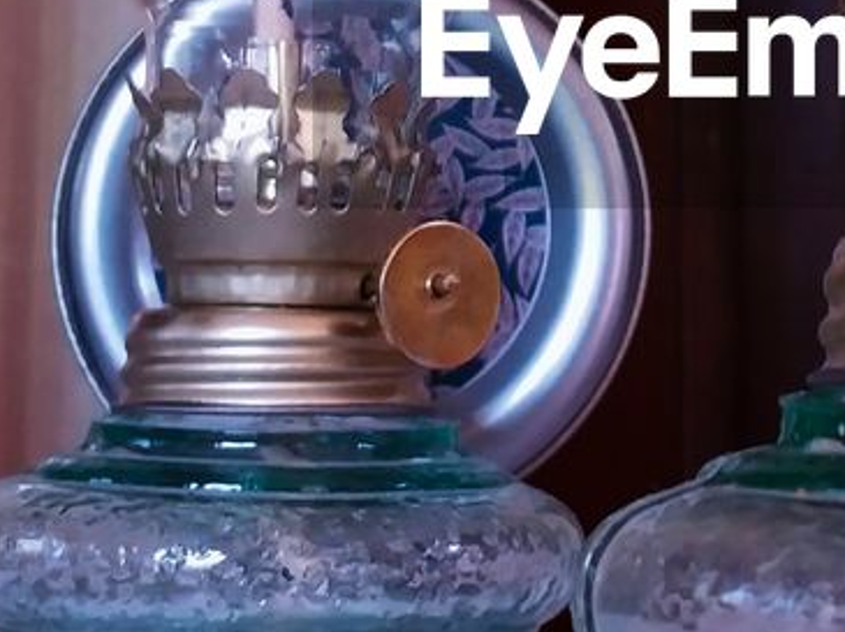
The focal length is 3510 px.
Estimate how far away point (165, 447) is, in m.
0.39
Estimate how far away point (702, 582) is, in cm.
27.9
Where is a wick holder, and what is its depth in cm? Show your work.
Pixel: (297, 246)
Edges: (140, 89), (424, 397)
Size in pixels = sqrt((424 - 140)^2 + (397 - 89)^2) = 419 px
True size: about 4.8 cm
Depth = focal length * true size / size in pixels = 3510 * 4.8 / 419 = 40.2 cm
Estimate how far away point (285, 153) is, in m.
0.40
